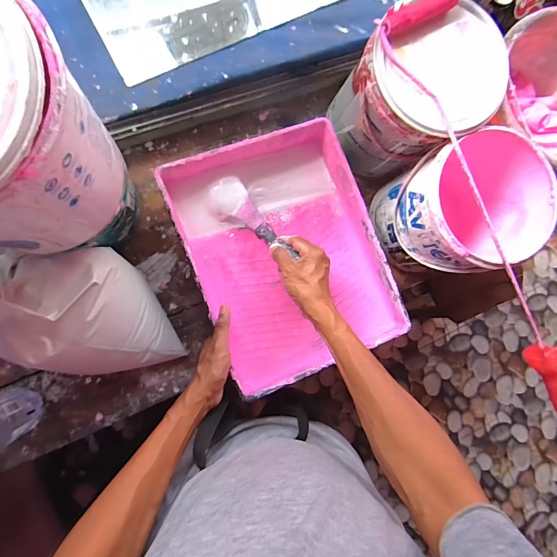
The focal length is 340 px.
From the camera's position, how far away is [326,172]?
0.577m

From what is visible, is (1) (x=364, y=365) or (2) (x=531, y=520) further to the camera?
(2) (x=531, y=520)

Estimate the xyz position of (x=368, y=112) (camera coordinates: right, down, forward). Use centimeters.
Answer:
(12.1, -22.5, 46.5)

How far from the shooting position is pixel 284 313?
53.2 centimetres

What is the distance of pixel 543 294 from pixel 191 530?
1.727 metres

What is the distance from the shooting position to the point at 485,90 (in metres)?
0.441

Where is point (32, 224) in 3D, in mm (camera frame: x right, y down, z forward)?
(-200, -44, 273)

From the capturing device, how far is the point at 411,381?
139.8 cm

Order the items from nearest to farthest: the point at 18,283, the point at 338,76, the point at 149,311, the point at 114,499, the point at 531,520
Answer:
the point at 114,499 < the point at 18,283 < the point at 149,311 < the point at 338,76 < the point at 531,520

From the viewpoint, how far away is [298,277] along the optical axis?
44.7cm

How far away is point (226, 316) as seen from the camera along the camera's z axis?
469 millimetres

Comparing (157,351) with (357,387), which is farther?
(157,351)

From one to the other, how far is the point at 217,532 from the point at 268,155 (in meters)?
0.479

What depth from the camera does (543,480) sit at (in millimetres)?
1532

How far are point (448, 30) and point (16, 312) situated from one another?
61.7cm

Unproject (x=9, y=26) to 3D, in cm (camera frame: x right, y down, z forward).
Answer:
(-16.4, -15.3, 20.1)

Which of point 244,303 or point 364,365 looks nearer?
point 364,365

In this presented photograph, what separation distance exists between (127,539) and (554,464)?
187.9cm

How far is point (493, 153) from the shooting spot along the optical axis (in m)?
0.486

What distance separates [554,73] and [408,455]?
656 millimetres

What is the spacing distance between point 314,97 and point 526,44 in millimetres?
350

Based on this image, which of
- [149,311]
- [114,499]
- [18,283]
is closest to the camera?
[114,499]

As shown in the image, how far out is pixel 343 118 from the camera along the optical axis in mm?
538
